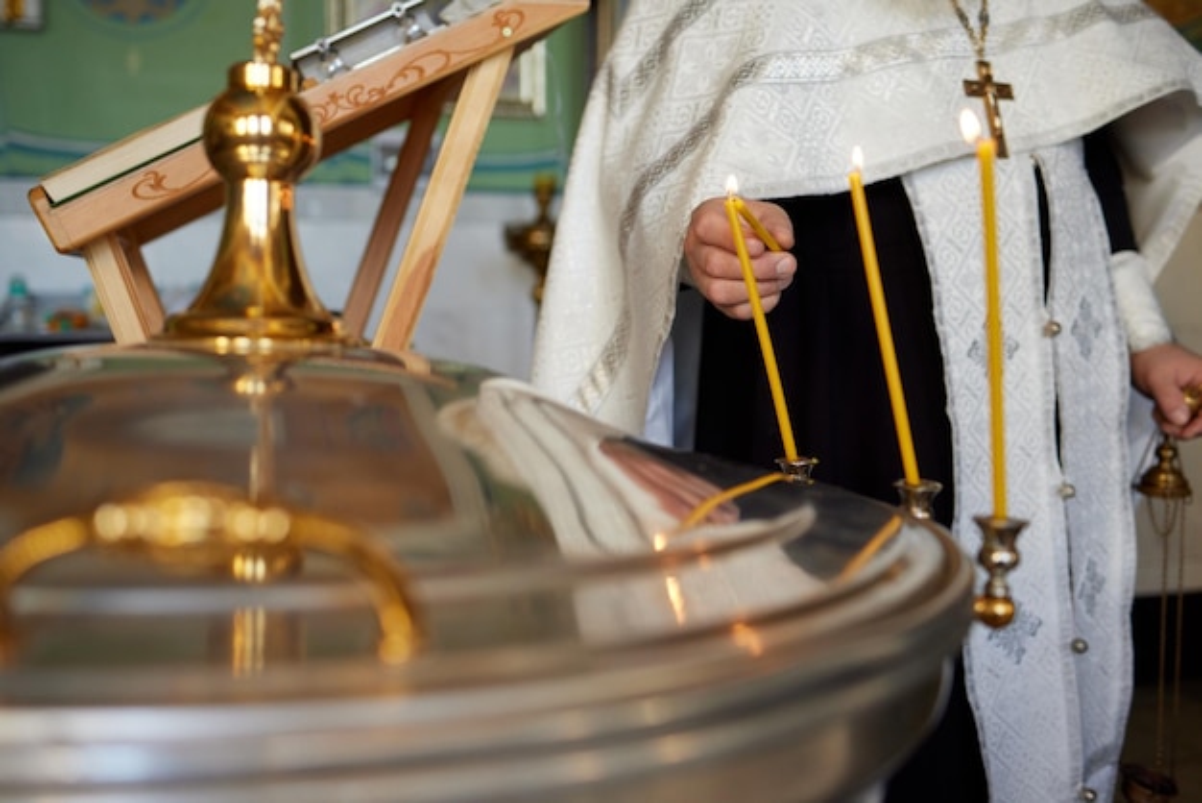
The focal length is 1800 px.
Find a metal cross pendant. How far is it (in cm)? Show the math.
Pixel: (991, 102)
Edge pixels: (980, 60), (1005, 156)
Apparent span = sqrt((1005 - 980)^2 + (156 - 60)^2) = 99 px
Real span ≈ 8.0 cm
Depth = focal length * real span / apparent span = 1800 * 8.0 / 99 = 145.5 cm
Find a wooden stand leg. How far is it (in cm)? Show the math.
Pixel: (442, 202)
Edge pixels: (388, 348), (500, 52)
Apparent span = sqrt((500 - 388)^2 + (348 - 52)^2) = 316 px
Real span ≈ 24.3 cm
Depth = focal length * real span / apparent span = 1800 * 24.3 / 316 = 138.4 cm
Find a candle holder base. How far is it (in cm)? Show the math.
Pixel: (997, 569)
Edge pixels: (993, 627), (1001, 517)
Apparent span = sqrt((1001 - 993)^2 + (627 - 517)^2) = 110 px
Real span ≈ 5.4 cm
Depth = focal length * real span / apparent span = 1800 * 5.4 / 110 = 88.4 cm
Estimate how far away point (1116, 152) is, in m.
1.676
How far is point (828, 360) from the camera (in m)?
1.550
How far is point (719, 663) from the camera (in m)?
0.712
